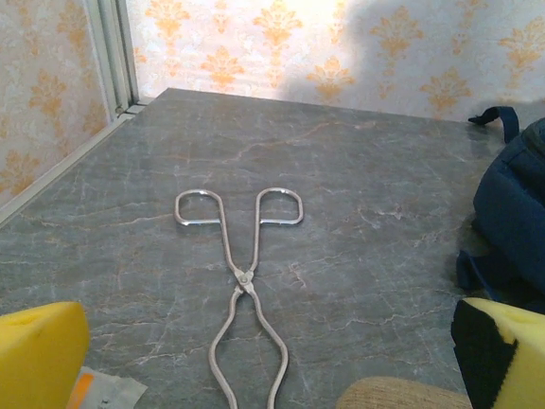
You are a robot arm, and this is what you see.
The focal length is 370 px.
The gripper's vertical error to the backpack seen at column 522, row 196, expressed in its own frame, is 4.1 centimetres down.
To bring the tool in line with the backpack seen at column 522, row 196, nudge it right.
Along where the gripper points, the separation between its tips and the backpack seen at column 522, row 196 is 14.7 centimetres.
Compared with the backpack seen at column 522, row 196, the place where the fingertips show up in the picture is lower.
